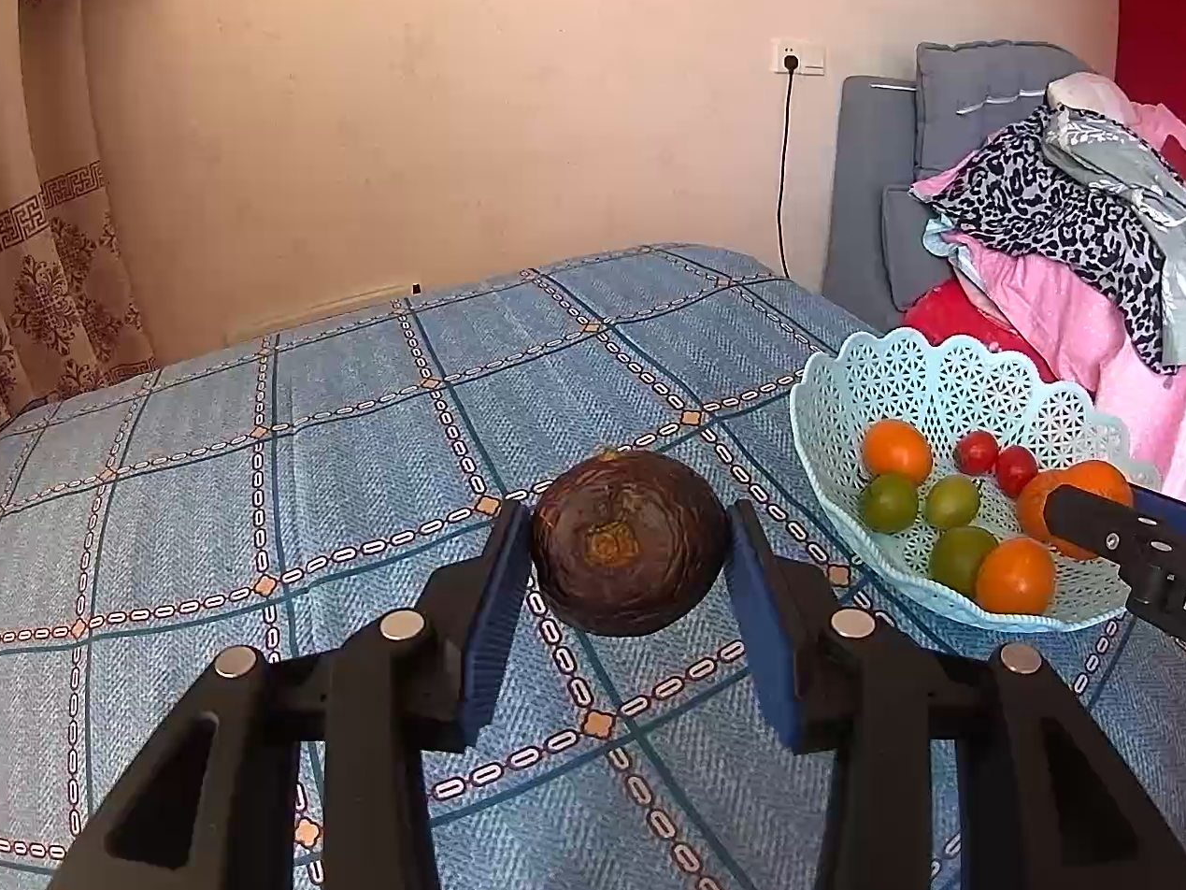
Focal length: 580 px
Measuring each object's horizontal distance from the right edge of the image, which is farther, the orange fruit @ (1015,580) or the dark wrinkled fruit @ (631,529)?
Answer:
The dark wrinkled fruit
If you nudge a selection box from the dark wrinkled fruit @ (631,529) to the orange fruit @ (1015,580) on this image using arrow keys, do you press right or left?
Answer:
Right
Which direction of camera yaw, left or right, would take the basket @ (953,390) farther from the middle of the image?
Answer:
Left
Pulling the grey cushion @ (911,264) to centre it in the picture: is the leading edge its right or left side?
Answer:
Left
